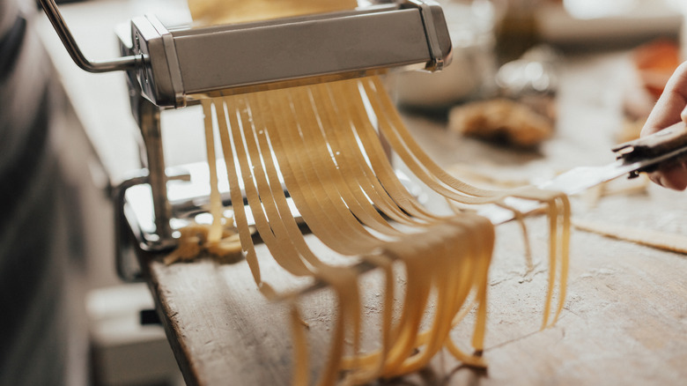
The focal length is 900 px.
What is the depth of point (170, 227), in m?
0.800
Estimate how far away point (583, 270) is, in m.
0.774
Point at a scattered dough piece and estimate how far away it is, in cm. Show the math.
Location: (501, 122)
Edge pixels: (449, 115), (552, 129)
Apparent span = √((552 - 449)² + (129 - 115)²) = 104 px
Actual span ≈ 12.0 cm
Depth = focal length · actual span / apparent span = 900 · 12.0 / 104 = 103.8 cm
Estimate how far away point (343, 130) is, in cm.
77.4
